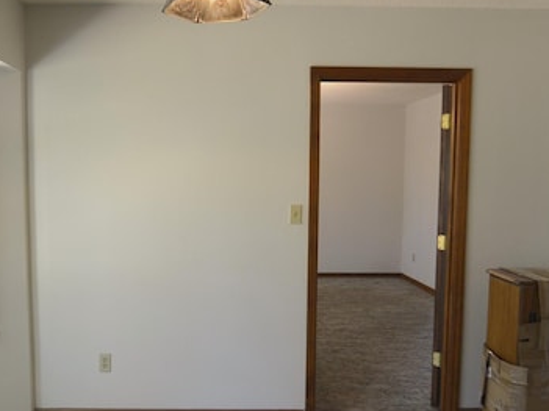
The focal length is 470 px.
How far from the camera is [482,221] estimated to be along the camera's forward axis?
295 cm

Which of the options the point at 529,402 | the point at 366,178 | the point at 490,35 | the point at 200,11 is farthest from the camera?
the point at 366,178

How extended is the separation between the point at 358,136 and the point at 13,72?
5.43 meters

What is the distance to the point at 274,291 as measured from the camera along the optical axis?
280cm

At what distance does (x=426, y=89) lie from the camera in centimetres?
606

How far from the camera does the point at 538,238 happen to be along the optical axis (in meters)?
3.01

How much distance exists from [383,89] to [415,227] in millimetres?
2092

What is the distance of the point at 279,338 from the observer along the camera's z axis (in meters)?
2.82

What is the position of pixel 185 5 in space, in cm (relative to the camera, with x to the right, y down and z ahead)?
(-32, -69, 161)

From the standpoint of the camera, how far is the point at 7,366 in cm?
249

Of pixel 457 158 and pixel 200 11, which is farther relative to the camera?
pixel 457 158

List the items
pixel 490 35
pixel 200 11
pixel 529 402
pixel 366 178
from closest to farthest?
pixel 200 11, pixel 529 402, pixel 490 35, pixel 366 178

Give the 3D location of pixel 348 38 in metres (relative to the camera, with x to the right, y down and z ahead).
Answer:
(0.41, -0.97, 2.81)

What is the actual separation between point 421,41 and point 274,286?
1671 mm

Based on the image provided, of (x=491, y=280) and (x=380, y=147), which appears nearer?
(x=491, y=280)

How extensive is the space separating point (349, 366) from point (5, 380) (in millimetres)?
2491

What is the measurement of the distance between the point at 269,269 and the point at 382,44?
4.82ft

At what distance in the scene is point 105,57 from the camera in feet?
8.56

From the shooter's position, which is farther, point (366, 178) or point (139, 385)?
point (366, 178)

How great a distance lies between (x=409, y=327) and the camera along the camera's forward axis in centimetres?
484

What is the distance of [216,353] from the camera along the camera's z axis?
278 cm

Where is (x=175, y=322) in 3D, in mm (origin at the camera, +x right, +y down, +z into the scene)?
(-602, 710, 2735)

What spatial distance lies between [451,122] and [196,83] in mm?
1569
